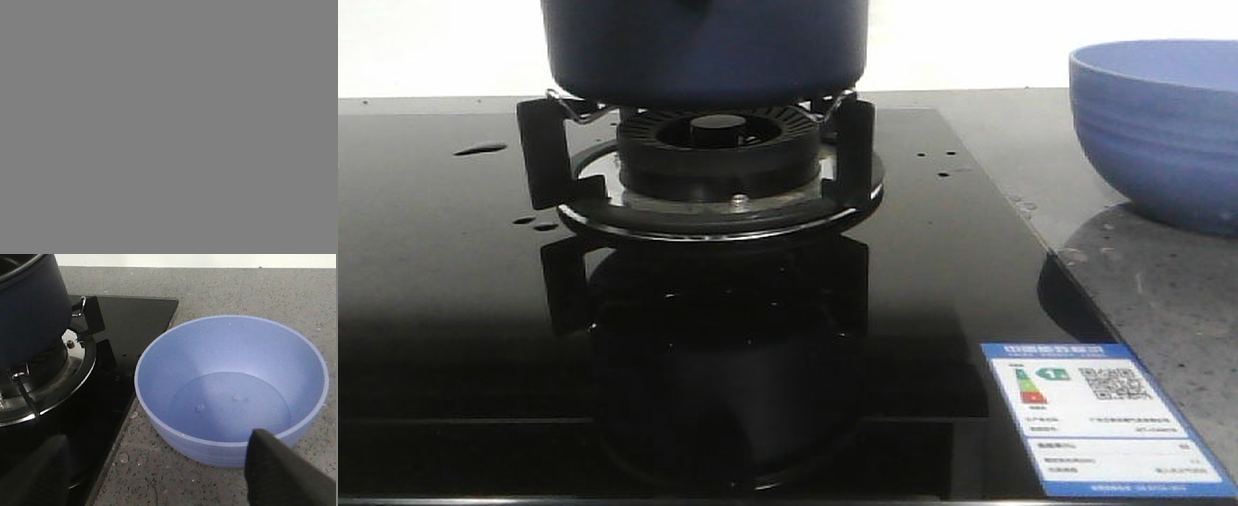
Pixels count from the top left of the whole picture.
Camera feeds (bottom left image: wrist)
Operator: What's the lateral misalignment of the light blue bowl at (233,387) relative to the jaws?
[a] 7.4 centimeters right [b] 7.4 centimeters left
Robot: [a] 7.4 centimeters right
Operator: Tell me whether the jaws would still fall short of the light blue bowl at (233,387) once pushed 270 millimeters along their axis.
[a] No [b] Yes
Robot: [a] No
